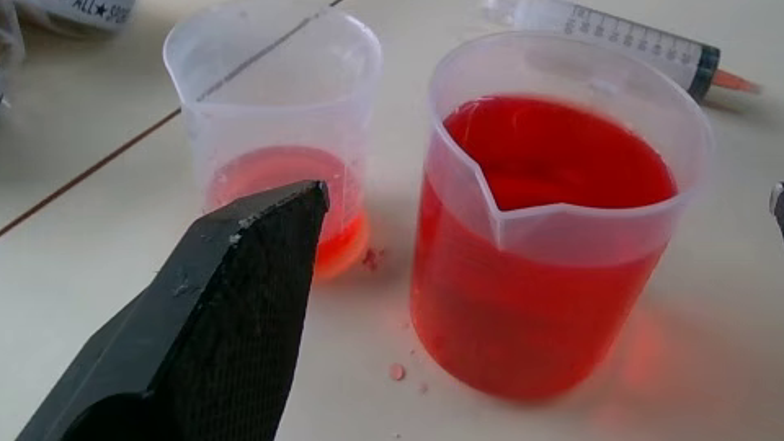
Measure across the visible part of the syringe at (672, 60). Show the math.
True size ≈ 16.4 cm
Opposite edges: (520, 0), (755, 93)
Size in the image = √((755 − 520)² + (93 − 0)²) = 253 px
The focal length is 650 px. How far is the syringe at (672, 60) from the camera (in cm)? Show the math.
Depth = focal length × true size ÷ size in the image = 650 × 16.4 ÷ 253 = 42.1 cm
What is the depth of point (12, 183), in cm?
27.4
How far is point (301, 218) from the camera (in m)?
0.09
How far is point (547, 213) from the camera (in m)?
0.17
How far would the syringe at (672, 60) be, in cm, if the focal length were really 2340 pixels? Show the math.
Depth = focal length × true size ÷ size in the image = 2340 × 16.4 ÷ 253 = 151.7 cm
